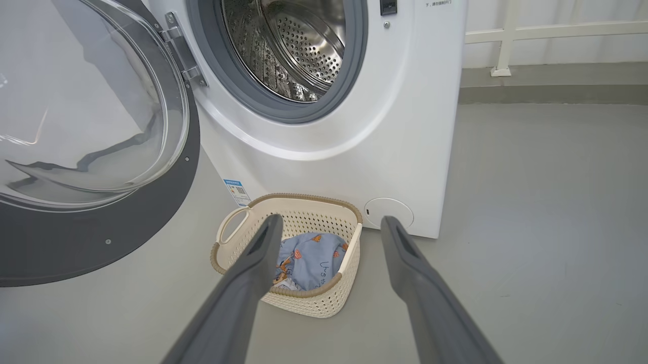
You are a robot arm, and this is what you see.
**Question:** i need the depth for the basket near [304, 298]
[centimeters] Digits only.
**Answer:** 37.1

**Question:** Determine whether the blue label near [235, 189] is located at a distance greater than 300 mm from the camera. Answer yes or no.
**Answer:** Yes

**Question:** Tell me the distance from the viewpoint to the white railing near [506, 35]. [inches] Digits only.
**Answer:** 32.3

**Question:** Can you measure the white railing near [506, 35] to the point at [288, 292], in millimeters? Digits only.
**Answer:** 1042

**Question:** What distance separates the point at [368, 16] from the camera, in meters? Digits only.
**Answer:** 0.326

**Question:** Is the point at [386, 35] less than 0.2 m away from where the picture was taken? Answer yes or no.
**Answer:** No

